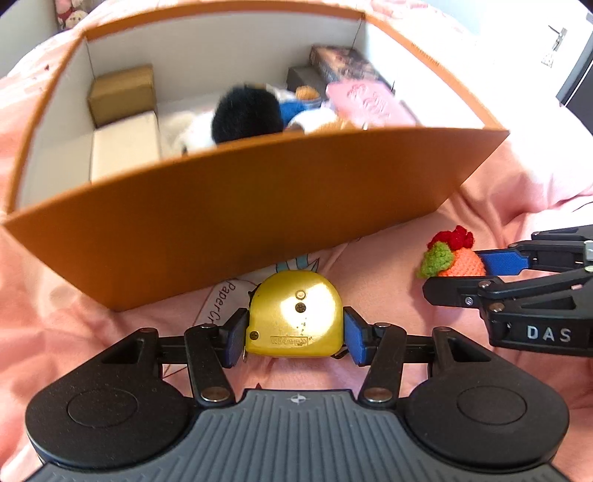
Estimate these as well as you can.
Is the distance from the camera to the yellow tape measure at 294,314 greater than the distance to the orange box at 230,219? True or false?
True.
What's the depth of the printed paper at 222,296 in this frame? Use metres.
Roughly 0.178 m.
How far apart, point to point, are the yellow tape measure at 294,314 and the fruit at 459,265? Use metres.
Best guess: 0.111 m.
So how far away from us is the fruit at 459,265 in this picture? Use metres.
The fruit at 459,265 sits about 0.158 m away.
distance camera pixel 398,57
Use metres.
0.222 m from the camera.
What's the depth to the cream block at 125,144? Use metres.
It's 0.183 m away.
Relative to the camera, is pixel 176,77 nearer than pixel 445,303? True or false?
False.
